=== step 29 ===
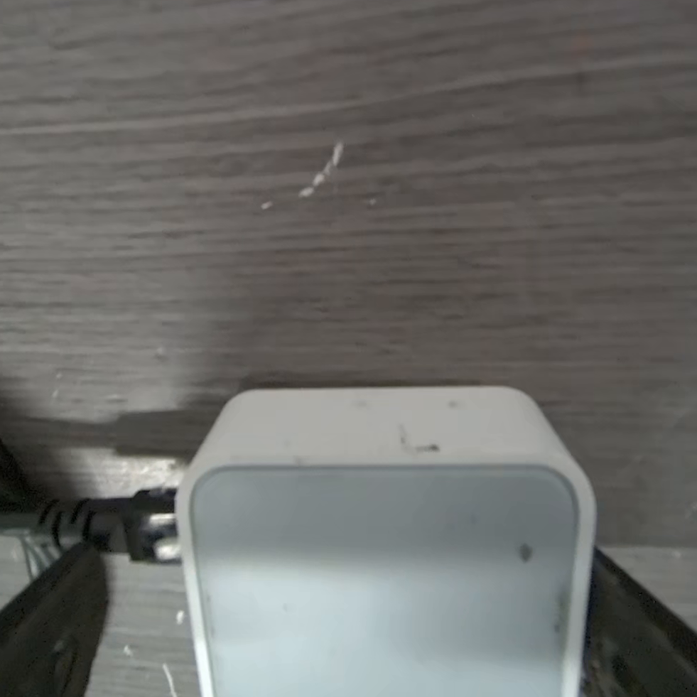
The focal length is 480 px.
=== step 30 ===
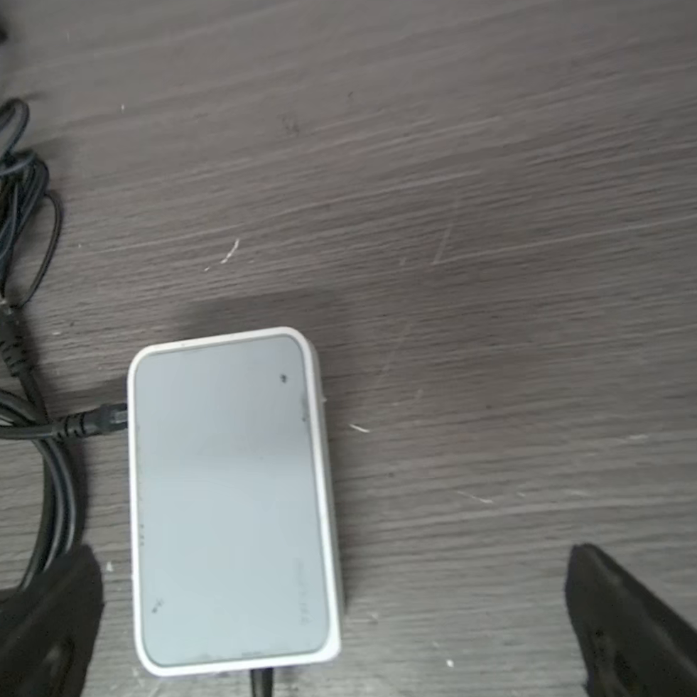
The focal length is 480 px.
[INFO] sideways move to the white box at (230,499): left by 4 cm
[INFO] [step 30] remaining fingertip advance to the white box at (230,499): 6 cm
